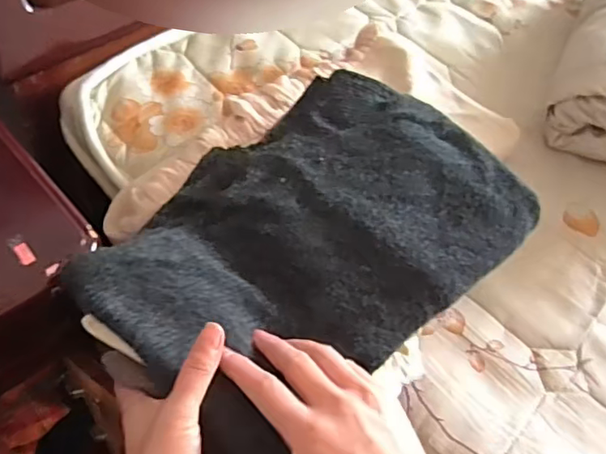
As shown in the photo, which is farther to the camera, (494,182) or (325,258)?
(494,182)

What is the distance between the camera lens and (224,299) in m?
0.396

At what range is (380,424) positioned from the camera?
324 millimetres

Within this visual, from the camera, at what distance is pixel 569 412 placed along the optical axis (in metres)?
0.517

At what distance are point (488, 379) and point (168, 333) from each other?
30.9cm

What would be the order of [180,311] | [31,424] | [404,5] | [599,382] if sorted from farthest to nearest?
[404,5] → [31,424] → [599,382] → [180,311]

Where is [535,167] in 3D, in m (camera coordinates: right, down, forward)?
(0.282, -0.074, 0.703)

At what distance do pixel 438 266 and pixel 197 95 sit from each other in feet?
1.343

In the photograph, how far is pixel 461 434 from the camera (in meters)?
0.484

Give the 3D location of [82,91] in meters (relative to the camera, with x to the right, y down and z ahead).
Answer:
(-0.268, -0.164, 0.659)

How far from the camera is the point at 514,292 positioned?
1.968ft

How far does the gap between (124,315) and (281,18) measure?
0.606 metres

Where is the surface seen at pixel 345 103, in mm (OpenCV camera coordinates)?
(39, -114, 519)

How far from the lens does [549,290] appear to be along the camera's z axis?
0.607 m

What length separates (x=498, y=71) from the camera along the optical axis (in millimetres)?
819

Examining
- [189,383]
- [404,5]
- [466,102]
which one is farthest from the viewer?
[404,5]

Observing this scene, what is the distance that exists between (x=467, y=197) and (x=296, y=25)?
1.563 ft

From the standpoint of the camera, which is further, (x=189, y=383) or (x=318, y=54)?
(x=318, y=54)

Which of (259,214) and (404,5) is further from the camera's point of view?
(404,5)

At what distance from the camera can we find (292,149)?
48.6 centimetres

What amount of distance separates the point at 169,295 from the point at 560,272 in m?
0.441

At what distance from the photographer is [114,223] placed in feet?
1.767

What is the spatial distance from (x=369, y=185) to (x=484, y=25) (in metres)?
0.576
